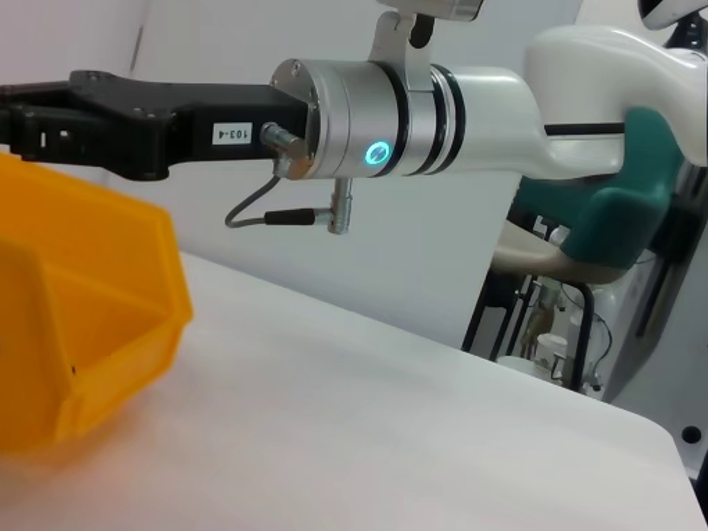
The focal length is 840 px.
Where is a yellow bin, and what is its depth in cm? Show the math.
Pixel: (74, 285)
Endpoints: (61, 461), (80, 179)
Size in the image = sqrt((80 - 61)**2 + (461 - 179)**2) = 283 px
Physical size ~ 17.2 cm
Depth = focal length * physical size / size in the image = 840 * 17.2 / 283 = 51.1 cm
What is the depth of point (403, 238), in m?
0.83
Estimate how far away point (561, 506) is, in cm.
57.4
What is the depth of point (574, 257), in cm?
138.9
